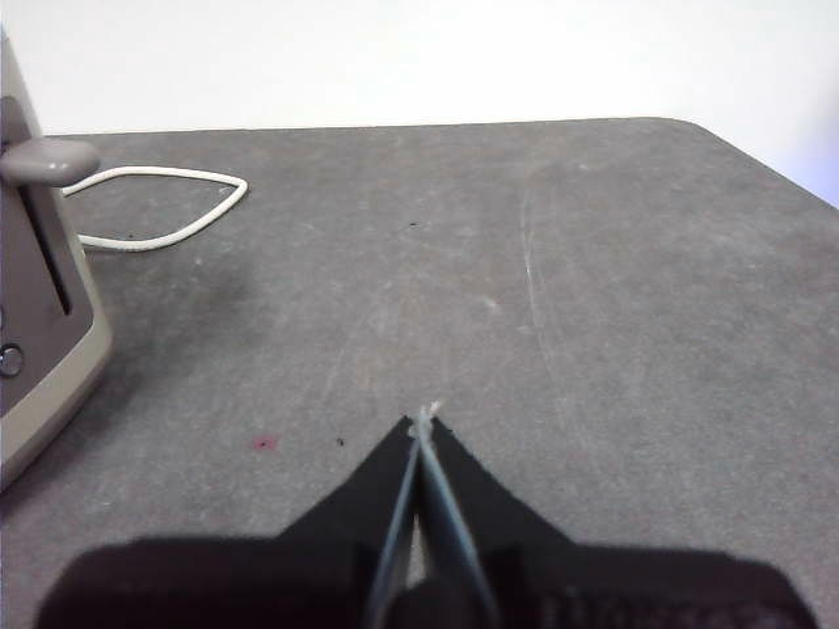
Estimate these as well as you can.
### What is the remaining forward travel for the fingers to reach the button located at x=9, y=354? Answer in centimetres. Just the number.
10.2

### From the jaws, how far left or right is the button located at x=9, y=354? Answer in centimetres.
left: 16.9

